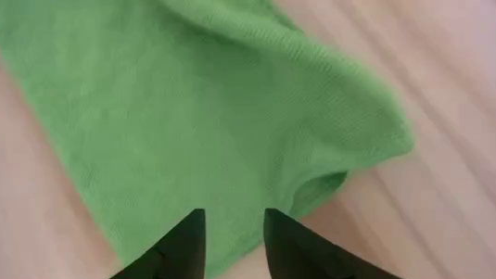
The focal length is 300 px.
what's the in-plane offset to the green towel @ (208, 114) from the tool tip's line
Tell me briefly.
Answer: Slide 1 centimetre left and 2 centimetres up.
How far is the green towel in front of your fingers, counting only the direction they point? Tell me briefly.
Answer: The green towel is 9 centimetres ahead.
